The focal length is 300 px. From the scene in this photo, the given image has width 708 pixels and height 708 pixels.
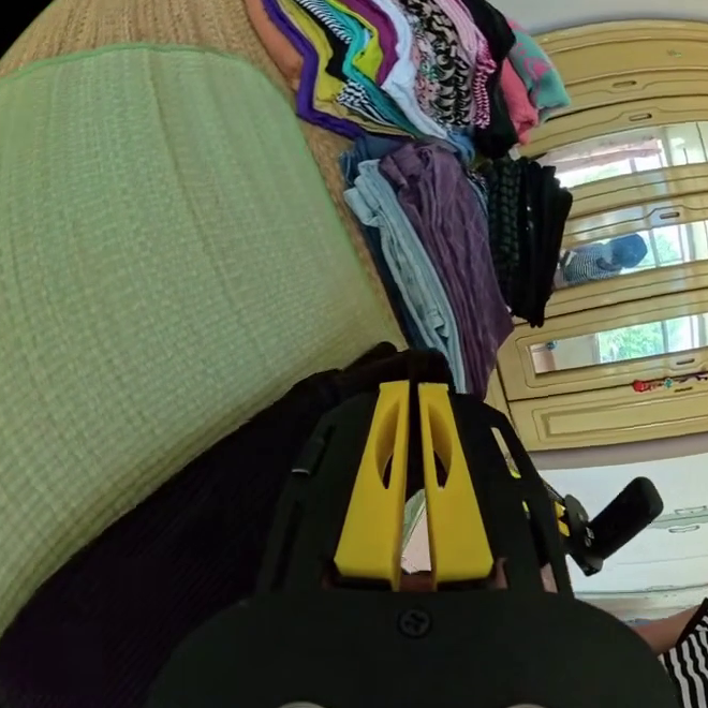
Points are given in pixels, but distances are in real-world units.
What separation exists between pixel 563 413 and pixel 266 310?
1595 mm

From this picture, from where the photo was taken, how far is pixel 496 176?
69.4 cm

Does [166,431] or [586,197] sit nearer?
[166,431]

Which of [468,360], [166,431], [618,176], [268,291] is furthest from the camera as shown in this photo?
[618,176]

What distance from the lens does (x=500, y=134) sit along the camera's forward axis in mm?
664

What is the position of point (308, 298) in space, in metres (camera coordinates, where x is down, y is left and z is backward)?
(-0.070, 0.058, -0.383)

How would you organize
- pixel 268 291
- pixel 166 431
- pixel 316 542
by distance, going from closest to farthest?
pixel 316 542
pixel 166 431
pixel 268 291

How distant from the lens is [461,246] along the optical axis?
0.511 metres

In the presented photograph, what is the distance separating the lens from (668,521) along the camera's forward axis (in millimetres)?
1046

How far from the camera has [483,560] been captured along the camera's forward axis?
0.174 feet

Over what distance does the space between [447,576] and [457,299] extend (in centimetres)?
47.5

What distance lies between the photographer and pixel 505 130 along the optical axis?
645 millimetres

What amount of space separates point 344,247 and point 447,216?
0.181m

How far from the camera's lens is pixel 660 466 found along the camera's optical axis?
993mm

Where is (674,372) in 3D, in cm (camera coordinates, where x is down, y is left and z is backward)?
(2.6, -149.1, -90.0)

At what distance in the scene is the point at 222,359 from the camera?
28.6 cm

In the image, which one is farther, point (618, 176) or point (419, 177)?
point (618, 176)

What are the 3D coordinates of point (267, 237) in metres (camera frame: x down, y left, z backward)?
(-0.141, 0.107, -0.355)

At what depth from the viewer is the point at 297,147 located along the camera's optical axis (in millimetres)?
420

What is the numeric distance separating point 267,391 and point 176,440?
0.349ft

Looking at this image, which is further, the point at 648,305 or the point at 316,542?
the point at 648,305

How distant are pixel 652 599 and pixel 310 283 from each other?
4027mm

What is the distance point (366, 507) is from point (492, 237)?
2.783 feet
